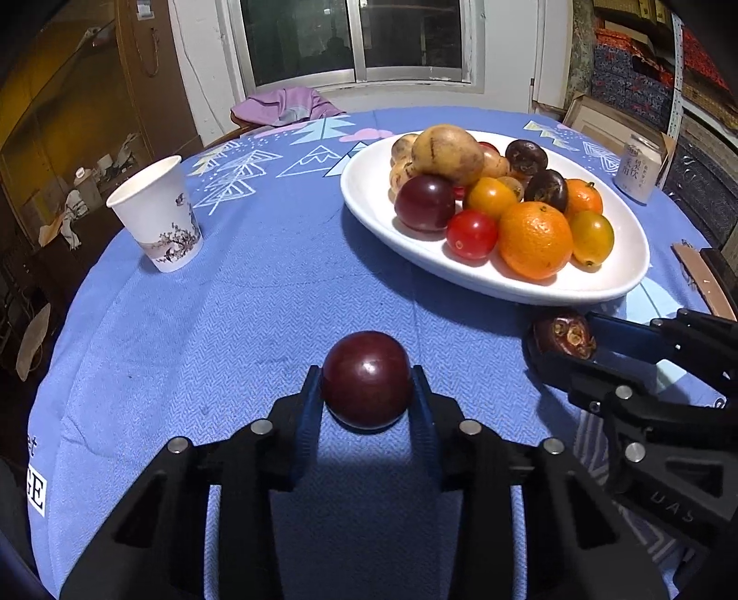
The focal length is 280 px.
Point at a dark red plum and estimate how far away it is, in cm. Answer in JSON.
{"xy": [367, 386], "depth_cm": 9.9}
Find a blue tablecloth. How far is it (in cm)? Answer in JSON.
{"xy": [231, 323], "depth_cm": 15.9}
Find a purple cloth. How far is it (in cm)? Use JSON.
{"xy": [286, 106], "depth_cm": 80.7}
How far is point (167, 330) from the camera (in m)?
0.159
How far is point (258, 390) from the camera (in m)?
0.130
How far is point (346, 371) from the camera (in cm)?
10.2
